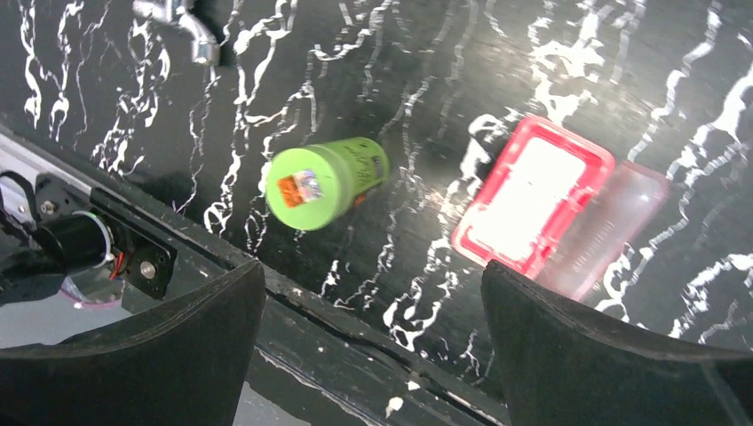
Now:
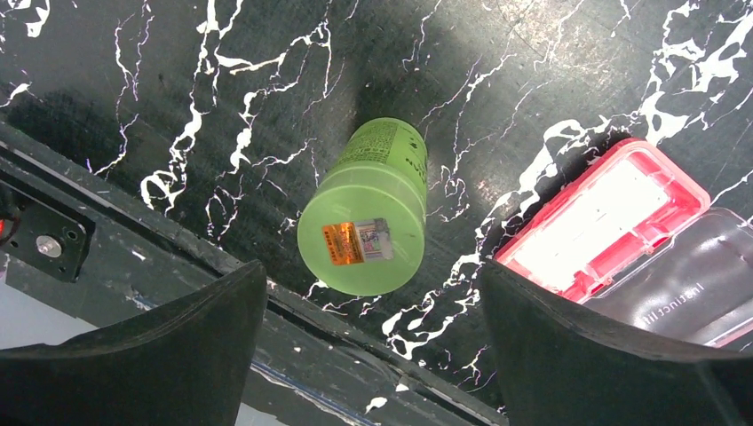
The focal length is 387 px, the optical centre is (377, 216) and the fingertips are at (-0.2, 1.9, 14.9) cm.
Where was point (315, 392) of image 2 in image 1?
[340, 395]
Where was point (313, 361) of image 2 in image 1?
[334, 361]
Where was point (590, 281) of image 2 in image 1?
[543, 248]
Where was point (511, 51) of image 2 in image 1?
[427, 74]
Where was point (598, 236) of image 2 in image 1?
[536, 205]
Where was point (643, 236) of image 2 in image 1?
[574, 199]
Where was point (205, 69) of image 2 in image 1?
[240, 127]
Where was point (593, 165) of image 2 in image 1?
[508, 144]
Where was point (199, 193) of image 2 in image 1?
[241, 216]
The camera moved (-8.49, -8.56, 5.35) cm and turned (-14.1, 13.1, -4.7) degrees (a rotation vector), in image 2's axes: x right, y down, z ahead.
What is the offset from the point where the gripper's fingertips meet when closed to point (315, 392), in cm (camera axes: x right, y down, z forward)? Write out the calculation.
Same point in image 1: (340, 395)
Lens distortion: small
Without the rotation = (340, 395) rotated by (14.1, -13.1, 4.7) degrees = (243, 288)
Shift in y = 288 - 392 = -104 px
Pixels from centre = 288 - 216 = 72 px
Depth = (focal length * move down - pixels from centre * move ahead) / shift = (387 * (-8.56) - 72 * 5.35) / (-104) = (-3312.72 - 385.2) / (-104) = -3697.92 / (-104) = 35.6 cm
Right of the camera = (x - centre x) * depth / focal length = (315 - 377) * 35.6 / 387 = -5.7 cm
Down from the camera = (y - centre y) * depth / focal length = (392 - 216) * 35.6 / 387 = 16.2 cm
Offset = (right, down, depth) - fingertips = (-5.7, 16.2, 35.6) - (-0.2, 1.9, 14.9) = (-5.5, 14.3, 20.7) cm
Between the fingers? no
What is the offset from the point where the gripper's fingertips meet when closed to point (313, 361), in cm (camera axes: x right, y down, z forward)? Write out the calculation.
Same point in image 1: (334, 361)
Lens distortion: small
Without the rotation = (334, 361) rotated by (14.1, -13.1, 4.7) degrees = (237, 257)
Shift in y = 257 - 361 = -104 px
Pixels from centre = 257 - 216 = 41 px
Depth = (focal length * move down - pixels from centre * move ahead) / shift = (387 * (-8.56) - 41 * 5.35) / (-104) = (-3312.72 - 219.35) / (-104) = -3532.07 / (-104) = 34.0 cm
Right of the camera = (x - centre x) * depth / focal length = (313 - 377) * 34.0 / 387 = -5.6 cm
Down from the camera = (y - centre y) * depth / focal length = (361 - 216) * 34.0 / 387 = 12.7 cm
Offset = (right, down, depth) - fingertips = (-5.6, 12.7, 34.0) - (-0.2, 1.9, 14.9) = (-5.4, 10.8, 19.1) cm
Between the fingers? no
